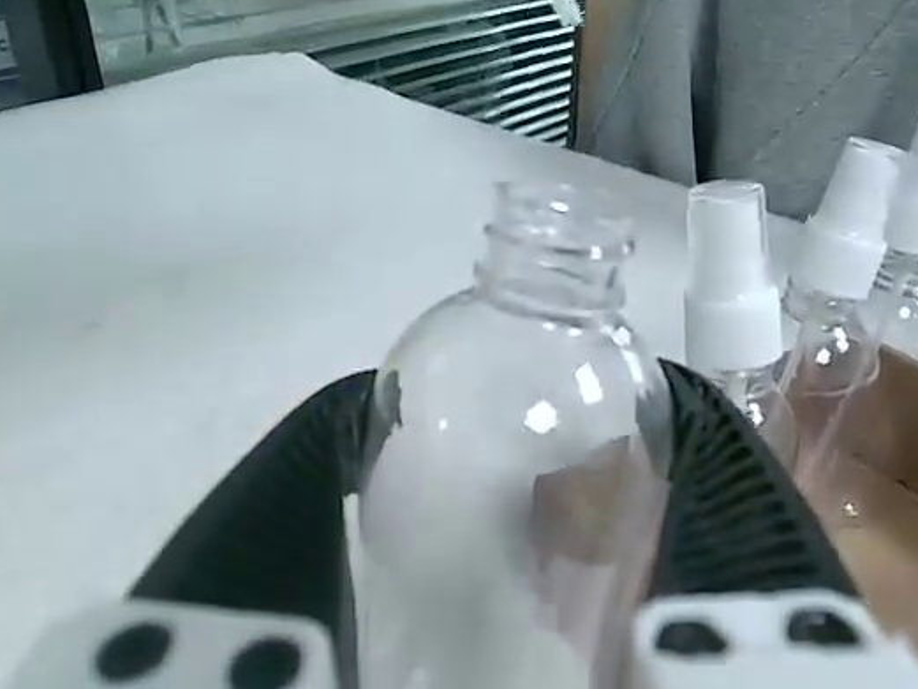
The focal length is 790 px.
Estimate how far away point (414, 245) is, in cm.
45.0
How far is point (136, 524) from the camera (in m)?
0.272
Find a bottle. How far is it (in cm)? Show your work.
Position in the image: (733, 335)
Opposite edges: (685, 333), (779, 321)
Size in pixels = √((779 - 685)² + (333 - 321)²) = 95 px
Physical size ≈ 2.2 cm
Distance from the camera = focal length · physical size / size in pixels = 790 · 2.2 / 95 = 18.3 cm
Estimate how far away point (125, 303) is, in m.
0.384
